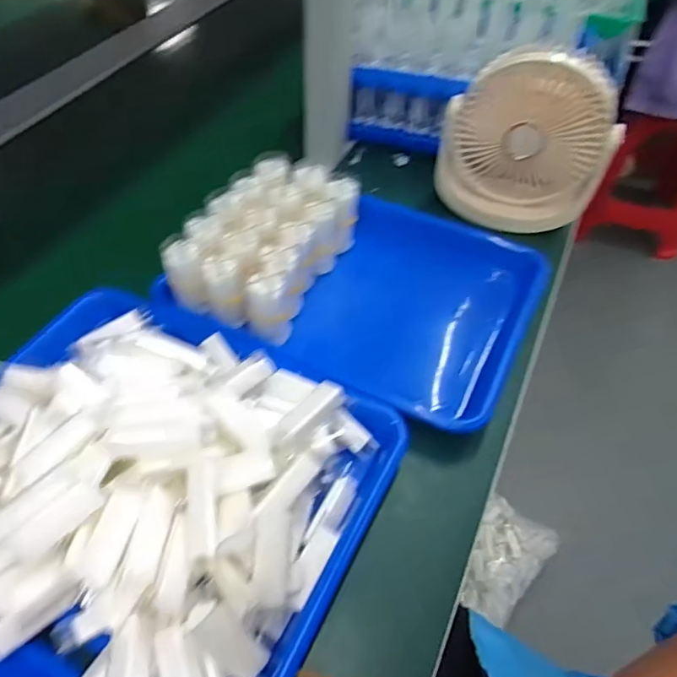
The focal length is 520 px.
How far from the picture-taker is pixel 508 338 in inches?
18.87

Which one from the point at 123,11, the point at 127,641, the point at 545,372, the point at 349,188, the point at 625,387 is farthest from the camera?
the point at 123,11

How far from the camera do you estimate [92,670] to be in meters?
0.258

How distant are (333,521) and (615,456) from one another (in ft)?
4.855

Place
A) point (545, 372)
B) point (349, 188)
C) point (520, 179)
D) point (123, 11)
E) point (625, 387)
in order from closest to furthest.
point (349, 188) < point (520, 179) < point (625, 387) < point (545, 372) < point (123, 11)

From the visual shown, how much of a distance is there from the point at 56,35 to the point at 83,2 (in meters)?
0.179

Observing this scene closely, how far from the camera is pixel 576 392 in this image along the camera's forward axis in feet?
5.299

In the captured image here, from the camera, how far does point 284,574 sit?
29.8 cm

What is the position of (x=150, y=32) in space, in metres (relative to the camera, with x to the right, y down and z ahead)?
(-0.347, -0.550, 0.988)

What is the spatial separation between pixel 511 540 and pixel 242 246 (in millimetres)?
787

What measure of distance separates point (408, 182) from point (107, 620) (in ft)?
1.902

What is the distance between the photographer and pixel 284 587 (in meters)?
0.296

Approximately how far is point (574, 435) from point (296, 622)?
1.554 metres

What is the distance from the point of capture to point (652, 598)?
153.2 centimetres

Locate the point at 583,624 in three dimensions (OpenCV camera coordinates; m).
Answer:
(0.815, 0.962, 1.683)

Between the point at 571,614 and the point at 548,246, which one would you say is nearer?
the point at 548,246

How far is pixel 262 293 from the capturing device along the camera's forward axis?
0.430 m

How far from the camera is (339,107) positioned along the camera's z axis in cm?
64.2

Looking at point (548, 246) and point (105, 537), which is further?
point (548, 246)

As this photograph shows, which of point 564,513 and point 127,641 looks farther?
point 564,513

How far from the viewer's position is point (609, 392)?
5.009 ft

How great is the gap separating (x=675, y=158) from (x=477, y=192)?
1156 mm

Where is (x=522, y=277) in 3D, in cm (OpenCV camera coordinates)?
(17.9, -5.6, 53.0)
